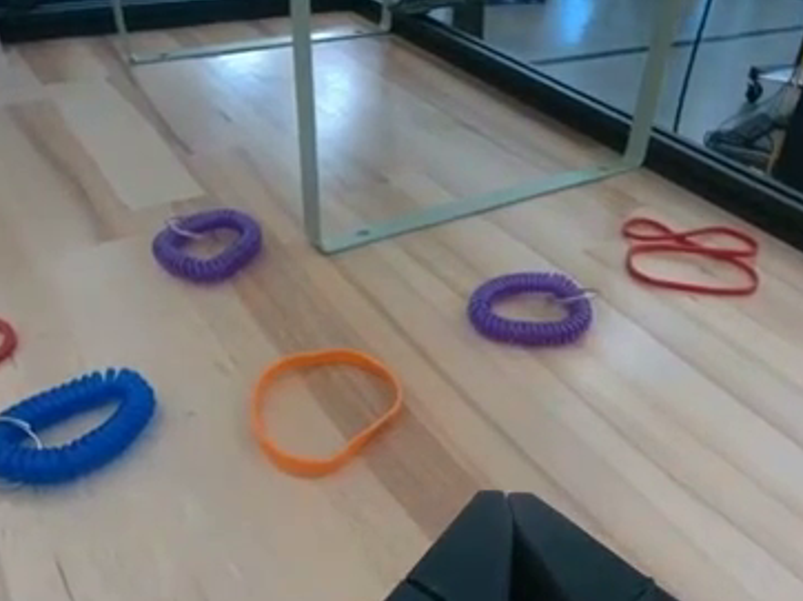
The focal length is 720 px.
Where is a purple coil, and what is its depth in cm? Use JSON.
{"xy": [526, 333], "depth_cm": 30.1}
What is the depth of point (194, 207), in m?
0.376
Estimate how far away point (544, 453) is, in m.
0.257
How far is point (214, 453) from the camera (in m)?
0.246
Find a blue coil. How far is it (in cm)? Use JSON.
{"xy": [3, 455], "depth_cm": 22.6}
